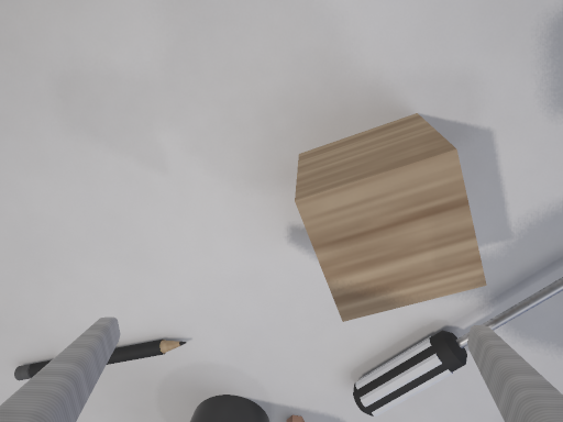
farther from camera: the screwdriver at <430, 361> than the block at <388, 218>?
Yes.
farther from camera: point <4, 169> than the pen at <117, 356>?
No.
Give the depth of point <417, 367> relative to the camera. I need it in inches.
8.0 inches.
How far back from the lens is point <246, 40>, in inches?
Roughly 6.3 inches from the viewpoint.
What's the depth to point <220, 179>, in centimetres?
Looks like 18.6 centimetres.
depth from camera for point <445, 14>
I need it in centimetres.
Maybe 15.3 centimetres.
